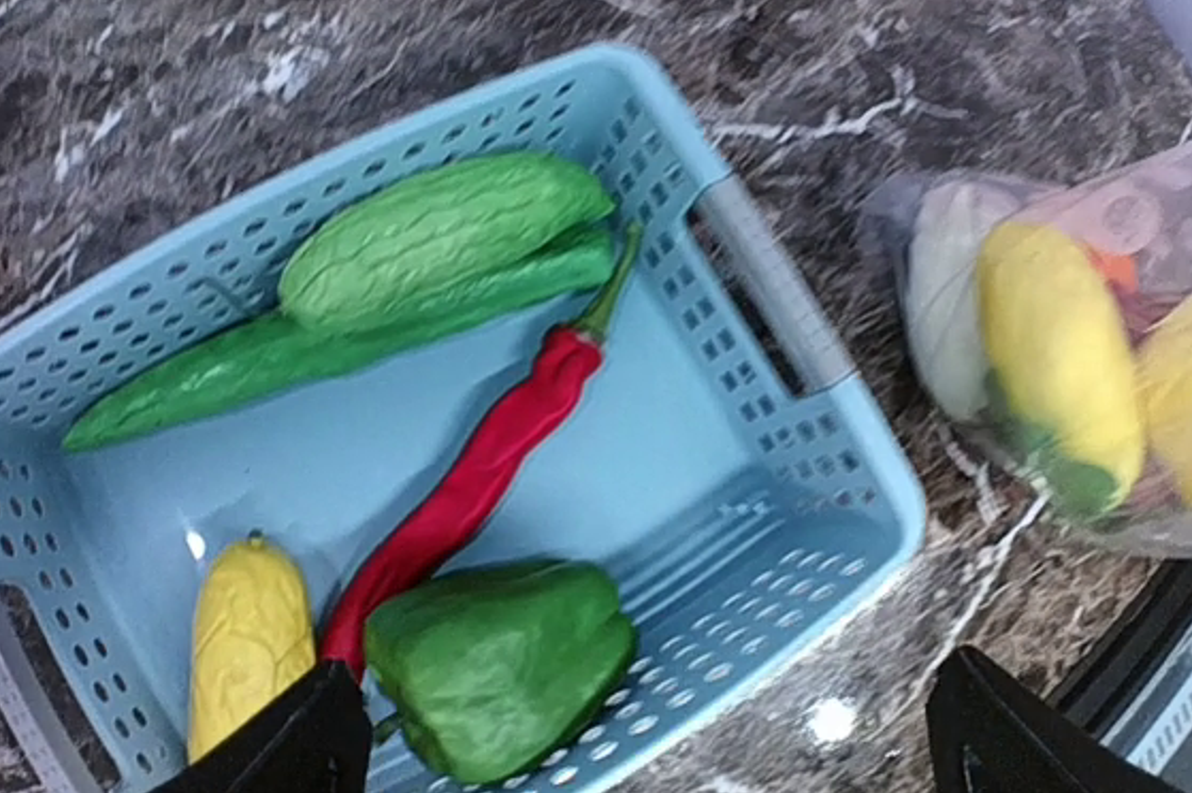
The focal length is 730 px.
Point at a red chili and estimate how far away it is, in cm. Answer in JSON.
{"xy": [527, 416], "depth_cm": 27.1}
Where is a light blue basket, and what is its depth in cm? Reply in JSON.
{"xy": [749, 508], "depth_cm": 30.0}
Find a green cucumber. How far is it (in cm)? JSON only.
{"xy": [265, 354], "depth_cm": 24.5}
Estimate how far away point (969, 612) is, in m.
0.317
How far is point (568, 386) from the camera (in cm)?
27.7
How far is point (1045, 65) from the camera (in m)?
0.445
